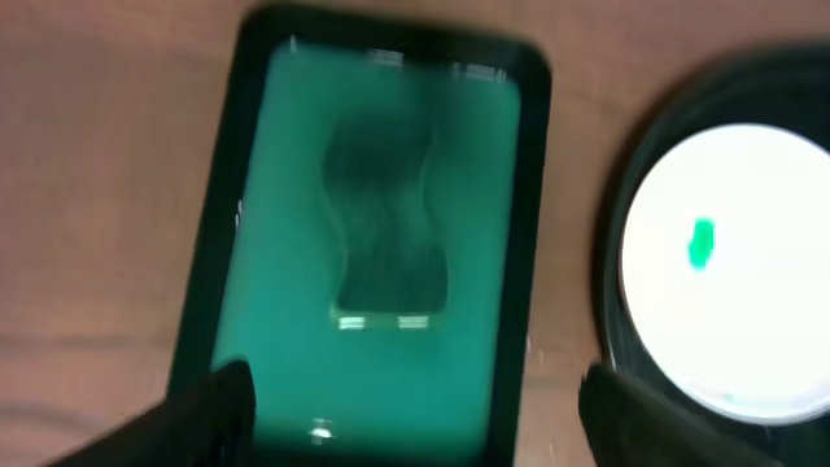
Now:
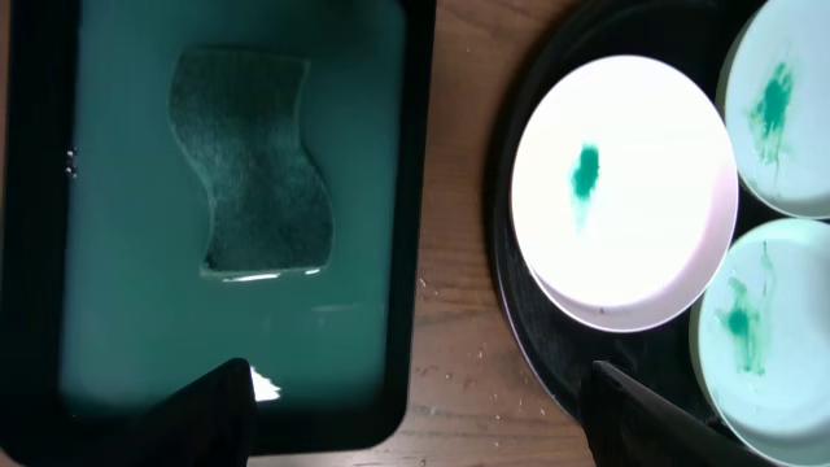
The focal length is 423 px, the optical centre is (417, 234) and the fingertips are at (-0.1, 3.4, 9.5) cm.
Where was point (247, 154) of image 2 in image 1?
[379, 211]
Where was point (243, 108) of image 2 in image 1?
[379, 170]
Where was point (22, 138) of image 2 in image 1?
[214, 187]
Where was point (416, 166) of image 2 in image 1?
[530, 227]
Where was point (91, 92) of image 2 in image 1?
[263, 154]
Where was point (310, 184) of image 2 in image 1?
[430, 241]
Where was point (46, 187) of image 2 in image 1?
[223, 227]
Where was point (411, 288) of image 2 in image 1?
[523, 342]
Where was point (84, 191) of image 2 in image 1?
[246, 235]
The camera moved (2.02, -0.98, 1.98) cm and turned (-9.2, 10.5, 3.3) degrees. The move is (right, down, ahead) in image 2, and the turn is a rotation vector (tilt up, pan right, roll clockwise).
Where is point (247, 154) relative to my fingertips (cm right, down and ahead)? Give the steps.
Same point in image 1: (379, 211)
Lens distortion: small
Without the rotation = (379, 211) rotated by (9.2, -10.5, -3.3) degrees = (293, 144)
Disparity in x = 293 - 247 = 46 px
Pixels from centre = 293 - 417 = -124 px
Depth = (focal length × move right - pixels from centre × move ahead) / disparity = (423 × 2.02 - (-124) × 1.98) / 46 = (854.46 - (-245.52)) / 46 = 1099.98 / 46 = 23.9 cm
Right of the camera = (x - centre x) × depth / focal length = (247 - 417) × 23.9 / 423 = -9.6 cm
Down from the camera = (y - centre y) × depth / focal length = (154 - 234) × 23.9 / 423 = -4.5 cm
From the fingertips = (right, down, depth) - fingertips = (-9.6, -4.5, 23.9) - (-0.1, 3.4, 9.5) = (-9.5, -7.9, 14.4) cm
Between the fingers? no
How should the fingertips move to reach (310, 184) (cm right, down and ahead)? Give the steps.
Same point in image 1: (430, 241)
Lens distortion: small
Without the rotation = (430, 241) rotated by (9.2, -10.5, -3.3) degrees = (350, 174)
Disparity in x = 350 - 310 = 40 px
Pixels from centre = 350 - 417 = -67 px
Depth = (focal length × move right - pixels from centre × move ahead) / disparity = (423 × 2.02 - (-67) × 1.98) / 40 = (854.46 - (-132.66)) / 40 = 987.12 / 40 = 24.7 cm
Right of the camera = (x - centre x) × depth / focal length = (310 - 417) × 24.7 / 423 = -6.2 cm
Down from the camera = (y - centre y) × depth / focal length = (184 - 234) × 24.7 / 423 = -2.9 cm
From the fingertips = (right, down, depth) - fingertips = (-6.2, -2.9, 24.7) - (-0.1, 3.4, 9.5) = (-6.1, -6.3, 15.2) cm
Between the fingers? no
